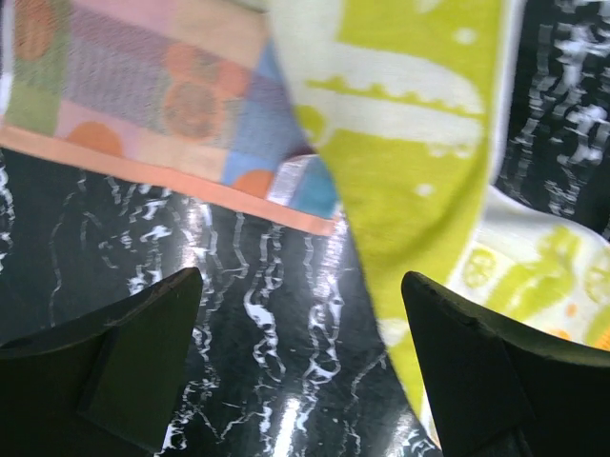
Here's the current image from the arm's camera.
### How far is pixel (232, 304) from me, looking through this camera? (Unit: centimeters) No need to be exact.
30 cm from the camera.

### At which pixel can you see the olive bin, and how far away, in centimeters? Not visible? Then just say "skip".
skip

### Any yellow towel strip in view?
Yep.

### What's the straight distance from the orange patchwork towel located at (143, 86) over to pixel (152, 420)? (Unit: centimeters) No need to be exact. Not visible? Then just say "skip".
Roughly 21 cm in a straight line.

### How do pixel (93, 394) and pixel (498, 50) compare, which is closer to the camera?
Pixel (93, 394) is closer to the camera.

